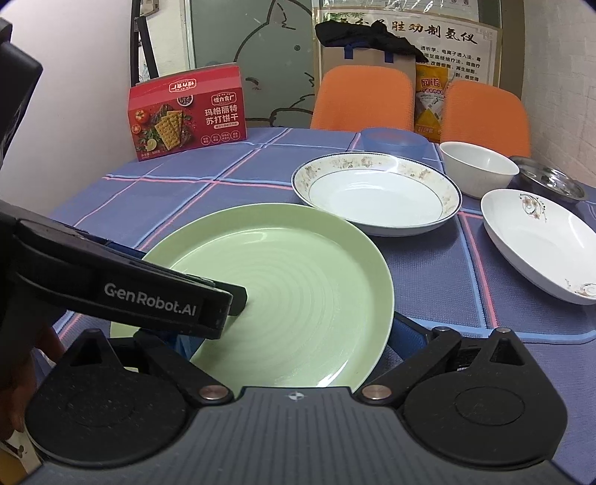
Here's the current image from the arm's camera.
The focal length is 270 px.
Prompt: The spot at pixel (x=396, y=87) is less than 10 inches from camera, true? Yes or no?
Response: no

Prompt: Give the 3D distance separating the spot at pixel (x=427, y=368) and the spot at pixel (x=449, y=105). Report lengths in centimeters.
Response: Straight line: 98.5 centimeters.

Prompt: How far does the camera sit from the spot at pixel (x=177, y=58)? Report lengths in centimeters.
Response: It's about 144.2 centimeters away.

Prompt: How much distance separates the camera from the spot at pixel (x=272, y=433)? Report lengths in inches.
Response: Close to 1.7 inches.

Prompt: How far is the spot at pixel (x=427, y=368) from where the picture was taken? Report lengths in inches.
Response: Around 2.5 inches.

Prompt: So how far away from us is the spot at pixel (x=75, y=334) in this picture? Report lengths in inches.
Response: Close to 6.0 inches.

